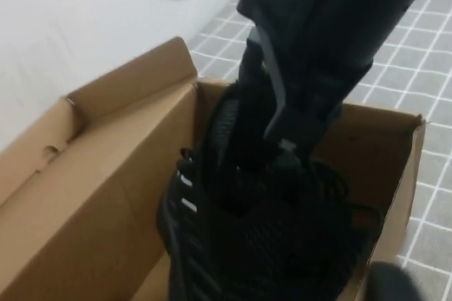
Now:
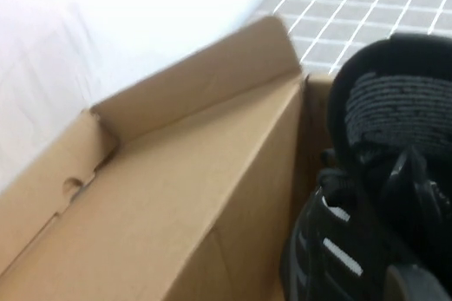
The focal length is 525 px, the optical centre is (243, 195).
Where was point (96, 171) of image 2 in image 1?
[69, 142]
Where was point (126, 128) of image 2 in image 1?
[91, 111]
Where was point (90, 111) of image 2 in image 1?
[66, 98]
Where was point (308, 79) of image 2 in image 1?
[199, 81]
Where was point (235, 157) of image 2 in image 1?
[141, 133]
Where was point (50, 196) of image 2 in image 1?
[33, 158]
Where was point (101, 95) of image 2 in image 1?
[75, 86]
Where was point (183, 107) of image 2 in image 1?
[126, 97]
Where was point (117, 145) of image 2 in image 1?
[84, 123]
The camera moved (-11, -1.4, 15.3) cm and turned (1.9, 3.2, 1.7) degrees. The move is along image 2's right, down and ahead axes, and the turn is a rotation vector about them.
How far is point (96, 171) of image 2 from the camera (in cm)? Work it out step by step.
Same point in image 1: (69, 142)
Lens distortion: small
Without the rotation = (69, 142) rotated by (-1.9, -3.2, -1.7) degrees = (35, 164)
Disparity in x = 35 - 96 = -61 px
Pixels from centre = 35 - 243 = -208 px
Depth = (focal length * move right - pixels from centre * move ahead) / disparity = (525 * (-11) - (-208) * 15.3) / (-61) = (-5775 - (-3182.4)) / (-61) = -2592.6 / (-61) = 42.5 cm
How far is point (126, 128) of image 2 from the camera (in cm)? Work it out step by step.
Same point in image 1: (91, 111)
Lens distortion: small
Without the rotation = (91, 111) rotated by (-1.9, -3.2, -1.7) degrees = (57, 132)
Disparity in x = 57 - 126 = -69 px
Pixels from centre = 57 - 243 = -186 px
Depth = (focal length * move right - pixels from centre * move ahead) / disparity = (525 * (-11) - (-186) * 15.3) / (-69) = (-5775 - (-2845.8)) / (-69) = -2929.2 / (-69) = 42.5 cm
